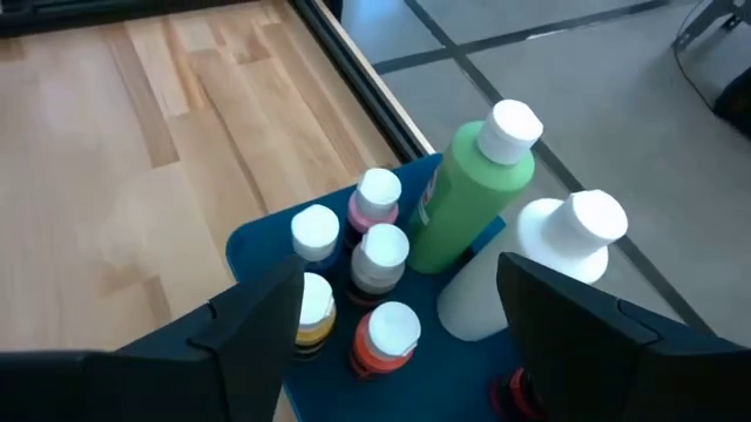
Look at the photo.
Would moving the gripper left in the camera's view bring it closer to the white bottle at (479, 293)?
no
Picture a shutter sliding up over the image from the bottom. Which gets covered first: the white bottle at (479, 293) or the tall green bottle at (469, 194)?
the white bottle
